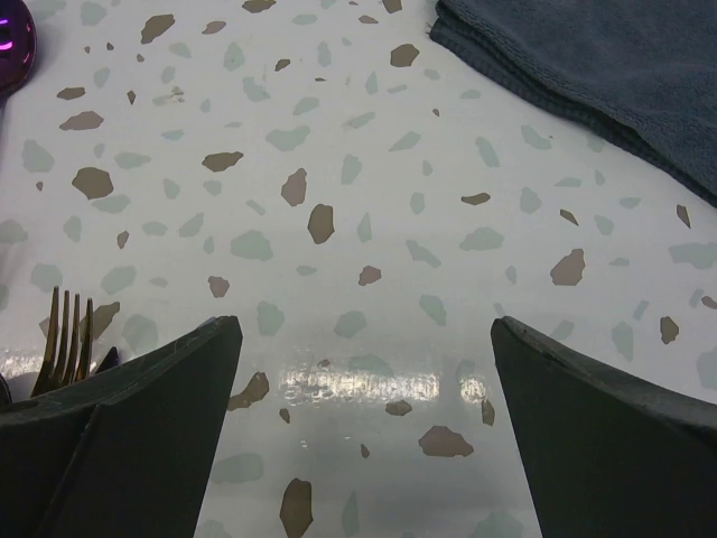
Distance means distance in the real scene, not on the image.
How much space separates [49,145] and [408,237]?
0.183 metres

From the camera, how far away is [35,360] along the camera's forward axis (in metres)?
0.179

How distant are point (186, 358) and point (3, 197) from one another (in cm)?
16.9

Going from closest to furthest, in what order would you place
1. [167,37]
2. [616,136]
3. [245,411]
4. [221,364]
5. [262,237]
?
[221,364] → [245,411] → [262,237] → [616,136] → [167,37]

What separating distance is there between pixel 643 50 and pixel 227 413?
0.891ft

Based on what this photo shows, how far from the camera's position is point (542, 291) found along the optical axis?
0.196 metres

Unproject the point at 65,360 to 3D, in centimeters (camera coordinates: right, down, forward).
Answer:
(-12.3, 3.4, 17.7)

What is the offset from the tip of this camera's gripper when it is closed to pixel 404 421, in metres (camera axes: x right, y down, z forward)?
(0.016, 0.040, 0.025)

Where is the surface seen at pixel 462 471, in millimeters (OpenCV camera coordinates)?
(36, 75, 169)

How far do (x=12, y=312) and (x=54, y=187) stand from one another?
0.062m

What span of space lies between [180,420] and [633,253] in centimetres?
20.0

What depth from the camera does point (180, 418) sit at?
0.346ft

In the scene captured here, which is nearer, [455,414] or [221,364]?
[221,364]

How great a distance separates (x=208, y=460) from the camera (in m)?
0.124

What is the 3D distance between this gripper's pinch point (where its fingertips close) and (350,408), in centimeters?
4.4

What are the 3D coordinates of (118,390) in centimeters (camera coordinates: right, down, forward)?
(-4.9, 2.2, 8.5)

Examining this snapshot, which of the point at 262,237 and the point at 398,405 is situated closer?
the point at 398,405

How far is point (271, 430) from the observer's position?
17.2 cm

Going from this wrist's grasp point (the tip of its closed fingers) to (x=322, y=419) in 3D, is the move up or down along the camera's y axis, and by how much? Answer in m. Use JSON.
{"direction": "down", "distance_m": 0.039}

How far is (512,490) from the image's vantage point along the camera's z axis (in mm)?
167

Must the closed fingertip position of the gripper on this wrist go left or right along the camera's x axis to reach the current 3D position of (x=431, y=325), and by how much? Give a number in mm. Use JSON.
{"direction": "right", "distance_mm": 29}

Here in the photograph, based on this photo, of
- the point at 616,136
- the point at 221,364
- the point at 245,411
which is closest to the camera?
the point at 221,364

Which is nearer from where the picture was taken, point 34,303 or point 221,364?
point 221,364

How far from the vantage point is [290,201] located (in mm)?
208

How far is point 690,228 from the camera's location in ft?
0.686

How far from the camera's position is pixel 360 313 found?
190 millimetres

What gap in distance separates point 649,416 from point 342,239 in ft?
0.491
